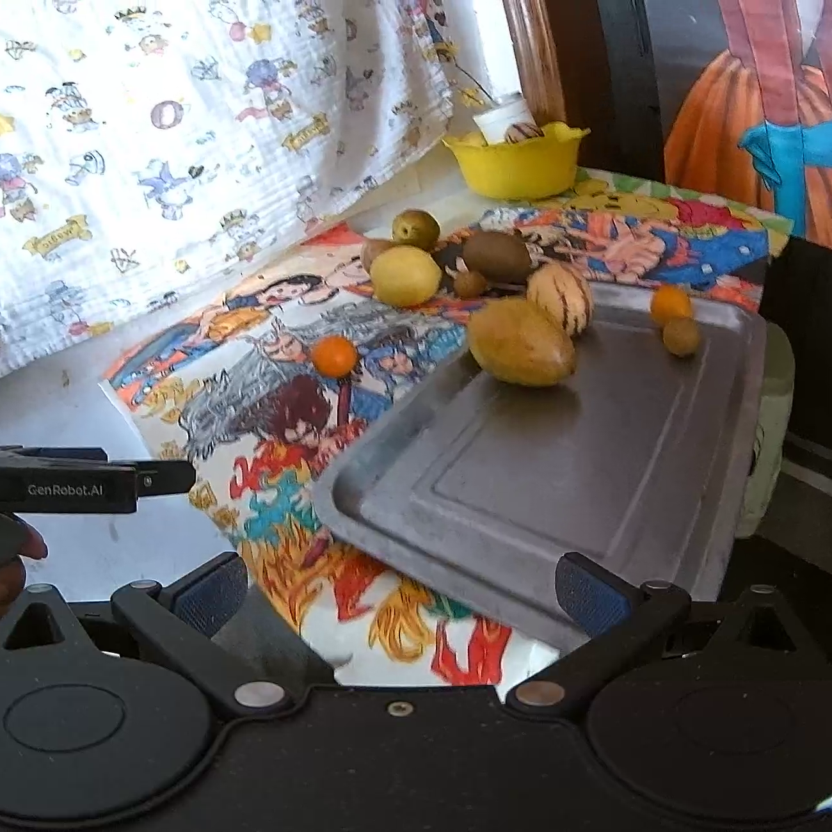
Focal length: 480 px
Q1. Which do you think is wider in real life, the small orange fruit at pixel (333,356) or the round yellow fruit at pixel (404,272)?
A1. round yellow fruit

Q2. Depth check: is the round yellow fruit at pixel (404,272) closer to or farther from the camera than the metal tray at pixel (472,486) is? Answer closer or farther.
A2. farther

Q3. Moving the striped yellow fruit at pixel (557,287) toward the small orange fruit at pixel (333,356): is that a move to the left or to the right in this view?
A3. left

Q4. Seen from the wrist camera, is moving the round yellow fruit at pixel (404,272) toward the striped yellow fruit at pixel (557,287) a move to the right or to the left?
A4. right

